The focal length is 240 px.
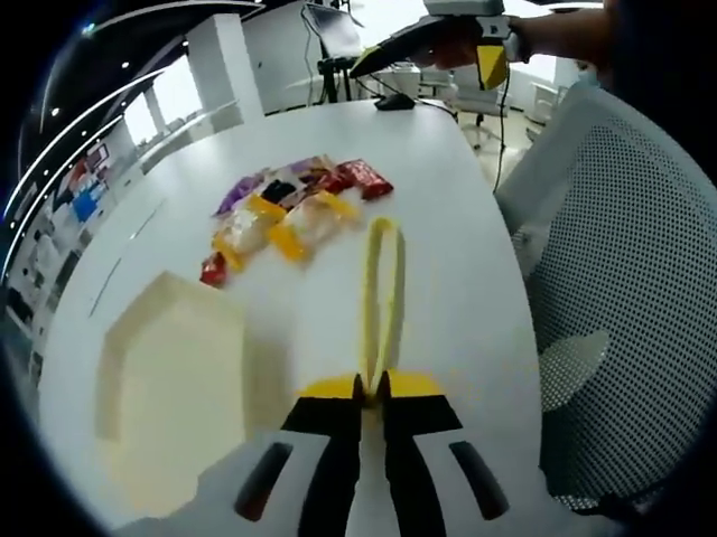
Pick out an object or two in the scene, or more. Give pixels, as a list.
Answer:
- cream hexagonal container [168, 386]
- white mesh chair [627, 291]

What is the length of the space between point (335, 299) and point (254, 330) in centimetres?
6.2

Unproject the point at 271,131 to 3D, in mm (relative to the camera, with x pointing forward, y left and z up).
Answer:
(461, 231, 336)

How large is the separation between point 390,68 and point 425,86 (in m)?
1.74

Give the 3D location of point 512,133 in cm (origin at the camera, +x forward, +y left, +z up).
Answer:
(228.5, -189.3, 181.4)

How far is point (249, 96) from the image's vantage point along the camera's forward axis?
2898mm

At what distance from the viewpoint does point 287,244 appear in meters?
0.18

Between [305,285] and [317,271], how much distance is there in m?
0.01

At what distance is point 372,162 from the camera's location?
0.28 meters

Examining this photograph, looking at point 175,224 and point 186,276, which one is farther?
point 175,224

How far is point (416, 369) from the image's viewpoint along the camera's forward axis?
125 mm

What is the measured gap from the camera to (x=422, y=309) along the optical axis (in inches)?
5.84

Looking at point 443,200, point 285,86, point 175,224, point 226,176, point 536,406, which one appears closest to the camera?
point 536,406

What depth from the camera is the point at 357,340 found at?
14.0 cm

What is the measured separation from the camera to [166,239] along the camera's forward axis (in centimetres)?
24.4

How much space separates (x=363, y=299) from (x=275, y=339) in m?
0.07

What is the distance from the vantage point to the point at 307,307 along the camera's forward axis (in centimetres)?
15.8

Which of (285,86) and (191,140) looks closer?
(191,140)
